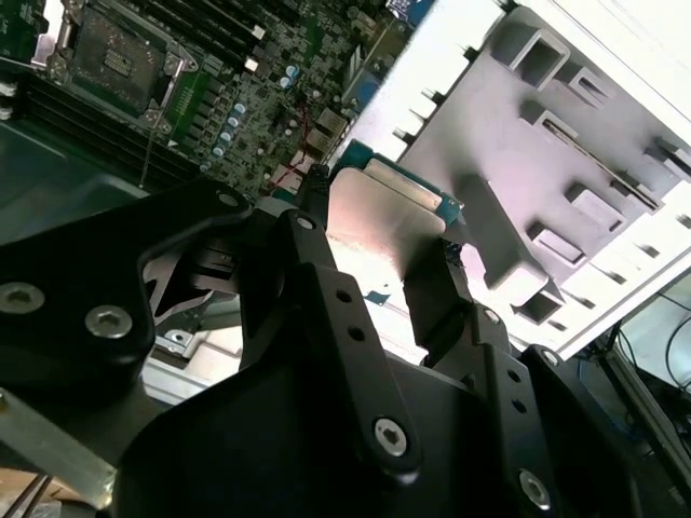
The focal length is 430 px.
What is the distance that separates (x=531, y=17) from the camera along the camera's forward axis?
1.009 feet

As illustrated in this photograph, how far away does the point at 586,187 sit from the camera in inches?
14.84

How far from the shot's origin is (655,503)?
0.080m

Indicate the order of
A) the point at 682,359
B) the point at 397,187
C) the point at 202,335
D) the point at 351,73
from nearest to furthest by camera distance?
the point at 397,187
the point at 351,73
the point at 202,335
the point at 682,359

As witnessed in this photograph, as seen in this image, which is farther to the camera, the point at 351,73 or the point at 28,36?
the point at 28,36

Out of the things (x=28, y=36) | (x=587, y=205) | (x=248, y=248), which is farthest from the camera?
(x=587, y=205)

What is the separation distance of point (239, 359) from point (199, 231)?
0.197 m

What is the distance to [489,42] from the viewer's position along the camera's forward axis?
31.9 centimetres

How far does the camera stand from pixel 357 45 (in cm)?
30.7

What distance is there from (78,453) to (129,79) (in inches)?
13.09

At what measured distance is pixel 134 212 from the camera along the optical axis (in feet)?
0.288

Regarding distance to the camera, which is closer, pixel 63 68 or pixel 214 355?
pixel 214 355

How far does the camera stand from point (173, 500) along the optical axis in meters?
0.051

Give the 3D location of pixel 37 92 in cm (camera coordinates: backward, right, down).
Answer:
(-32.5, -23.5, -12.7)

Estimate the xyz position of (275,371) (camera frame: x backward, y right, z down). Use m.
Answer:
(-0.074, -0.012, 0.020)

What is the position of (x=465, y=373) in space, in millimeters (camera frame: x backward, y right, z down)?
(-99, 28, 27)

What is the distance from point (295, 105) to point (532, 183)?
0.217 m

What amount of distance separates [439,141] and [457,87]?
0.044 m

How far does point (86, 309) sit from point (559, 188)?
1.301 feet

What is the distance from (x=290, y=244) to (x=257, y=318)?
0.066 ft

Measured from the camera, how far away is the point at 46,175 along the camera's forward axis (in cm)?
32.0

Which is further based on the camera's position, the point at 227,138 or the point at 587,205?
the point at 587,205

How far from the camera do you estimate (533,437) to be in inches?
3.05
